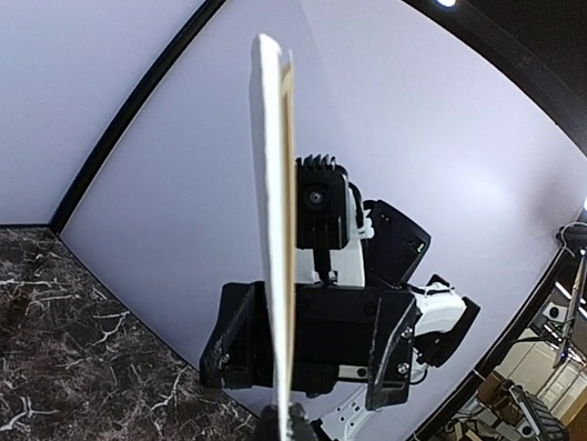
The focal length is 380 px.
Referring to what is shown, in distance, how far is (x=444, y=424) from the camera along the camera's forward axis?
29.50 inches

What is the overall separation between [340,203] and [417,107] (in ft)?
2.122

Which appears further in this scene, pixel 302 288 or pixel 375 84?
pixel 375 84

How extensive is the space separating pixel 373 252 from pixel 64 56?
637 millimetres

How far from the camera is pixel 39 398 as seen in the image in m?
0.394

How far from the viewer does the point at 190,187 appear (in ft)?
2.711

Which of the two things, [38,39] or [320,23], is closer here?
[38,39]

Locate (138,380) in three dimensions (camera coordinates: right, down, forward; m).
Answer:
(-0.268, 0.280, 0.587)

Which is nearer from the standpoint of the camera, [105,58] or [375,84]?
[105,58]

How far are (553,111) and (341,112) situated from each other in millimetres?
2457

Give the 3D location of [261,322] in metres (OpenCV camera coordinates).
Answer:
(-0.021, 0.067, 0.246)

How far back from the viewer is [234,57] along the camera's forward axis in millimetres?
819

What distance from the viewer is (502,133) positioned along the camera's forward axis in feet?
2.457

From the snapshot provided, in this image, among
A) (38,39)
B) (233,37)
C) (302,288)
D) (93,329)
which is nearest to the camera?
(302,288)

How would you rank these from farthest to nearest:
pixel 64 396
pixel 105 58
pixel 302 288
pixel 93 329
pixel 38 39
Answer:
pixel 105 58 → pixel 93 329 → pixel 38 39 → pixel 64 396 → pixel 302 288

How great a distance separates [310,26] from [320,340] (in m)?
0.771

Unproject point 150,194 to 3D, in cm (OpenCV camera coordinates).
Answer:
(-33.0, -5.9, 83.7)

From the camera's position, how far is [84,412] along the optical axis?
43.6cm

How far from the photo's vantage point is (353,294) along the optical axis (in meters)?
0.219

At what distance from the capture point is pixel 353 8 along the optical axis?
785 millimetres

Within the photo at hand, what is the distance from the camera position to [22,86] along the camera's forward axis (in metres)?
0.519

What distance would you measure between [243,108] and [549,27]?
2221 millimetres

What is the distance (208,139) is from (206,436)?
0.609 meters
